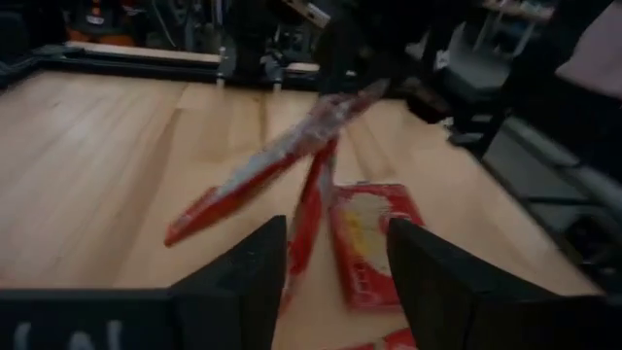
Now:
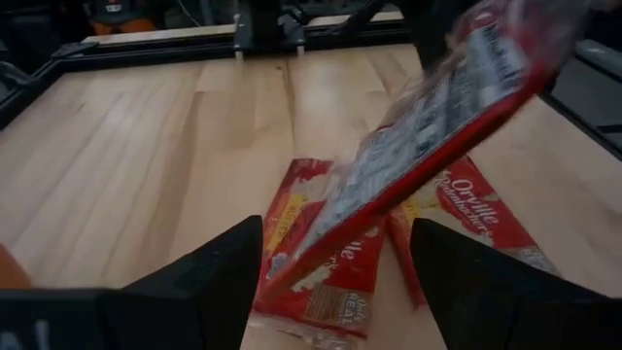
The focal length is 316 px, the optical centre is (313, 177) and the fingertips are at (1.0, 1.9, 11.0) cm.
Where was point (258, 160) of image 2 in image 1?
[227, 174]
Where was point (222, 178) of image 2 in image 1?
[191, 185]
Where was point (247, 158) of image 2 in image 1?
[217, 171]
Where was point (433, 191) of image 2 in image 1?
[376, 218]
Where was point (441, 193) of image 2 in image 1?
[382, 221]
